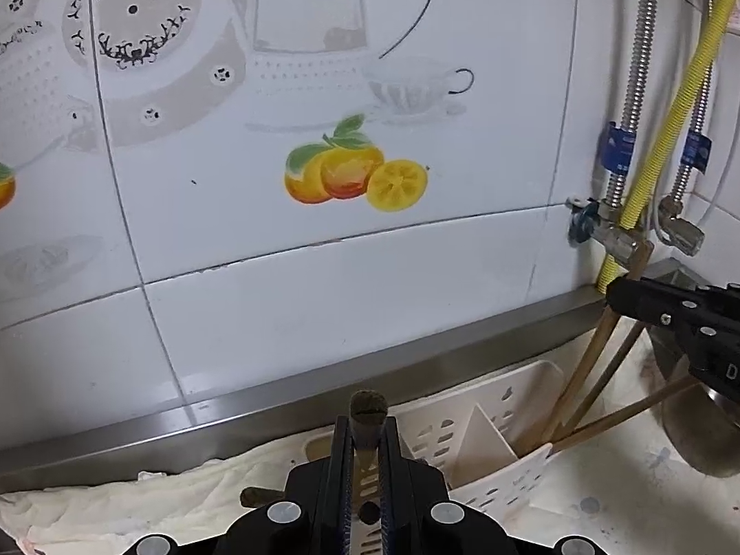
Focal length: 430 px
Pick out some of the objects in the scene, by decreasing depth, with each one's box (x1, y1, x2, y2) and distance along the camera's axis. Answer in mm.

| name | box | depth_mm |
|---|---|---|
| metal valve | [656, 196, 705, 257] | 366 |
| metal valve | [567, 197, 643, 268] | 358 |

